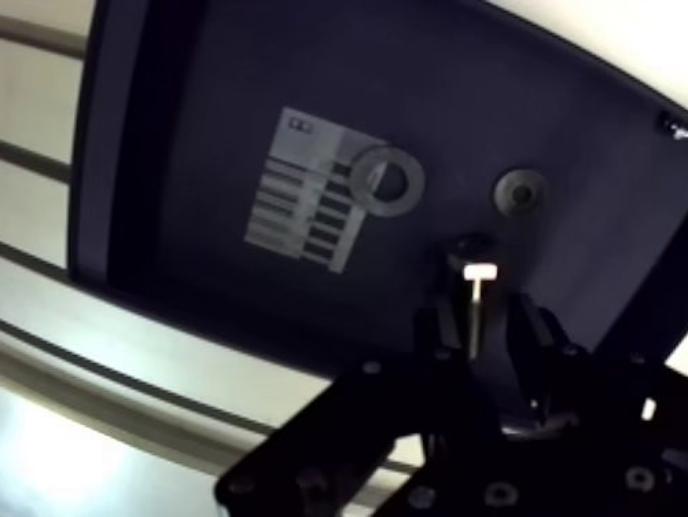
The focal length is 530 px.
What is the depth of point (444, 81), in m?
0.148
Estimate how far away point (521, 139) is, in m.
0.156
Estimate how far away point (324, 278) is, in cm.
18.4
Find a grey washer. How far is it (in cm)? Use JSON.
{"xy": [387, 176], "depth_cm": 16.3}
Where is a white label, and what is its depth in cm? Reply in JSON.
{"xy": [300, 206], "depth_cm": 17.0}
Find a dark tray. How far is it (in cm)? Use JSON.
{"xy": [140, 165], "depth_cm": 15.1}
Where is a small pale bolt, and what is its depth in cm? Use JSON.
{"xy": [477, 292], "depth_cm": 16.9}
